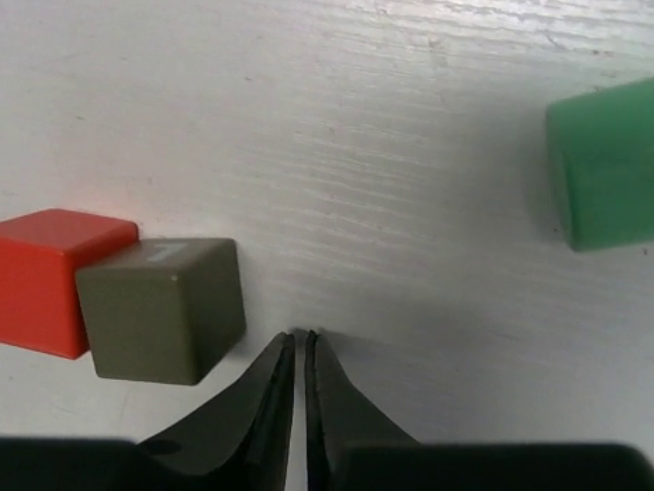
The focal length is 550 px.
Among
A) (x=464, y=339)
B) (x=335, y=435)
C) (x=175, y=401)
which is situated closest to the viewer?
(x=335, y=435)

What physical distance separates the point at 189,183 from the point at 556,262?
0.306ft

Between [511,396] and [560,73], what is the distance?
7.6 cm

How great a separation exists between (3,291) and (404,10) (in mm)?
115

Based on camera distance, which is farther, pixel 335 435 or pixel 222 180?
pixel 222 180

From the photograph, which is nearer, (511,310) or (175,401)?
(511,310)

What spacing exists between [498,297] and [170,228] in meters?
0.088

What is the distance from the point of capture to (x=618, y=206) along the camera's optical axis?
94mm

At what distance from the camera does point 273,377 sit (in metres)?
0.109

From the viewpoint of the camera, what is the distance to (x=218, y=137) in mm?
141

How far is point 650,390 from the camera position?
127 mm

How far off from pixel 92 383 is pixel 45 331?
0.155 ft

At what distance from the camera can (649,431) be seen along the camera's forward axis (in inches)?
5.11

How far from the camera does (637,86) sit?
9.4 cm

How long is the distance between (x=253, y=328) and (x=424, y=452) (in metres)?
0.123

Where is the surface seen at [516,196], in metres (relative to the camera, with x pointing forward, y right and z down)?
(0.125, 0.043, -0.011)

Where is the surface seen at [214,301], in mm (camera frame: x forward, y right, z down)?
(135, -28, 14)

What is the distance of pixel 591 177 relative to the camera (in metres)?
0.094

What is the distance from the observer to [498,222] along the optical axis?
0.418ft

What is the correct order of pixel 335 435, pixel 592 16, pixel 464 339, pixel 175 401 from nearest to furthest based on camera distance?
1. pixel 335 435
2. pixel 592 16
3. pixel 464 339
4. pixel 175 401

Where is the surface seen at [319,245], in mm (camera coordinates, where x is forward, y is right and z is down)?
(141, -2, 0)

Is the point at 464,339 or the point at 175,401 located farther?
the point at 175,401

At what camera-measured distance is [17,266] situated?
0.430 ft
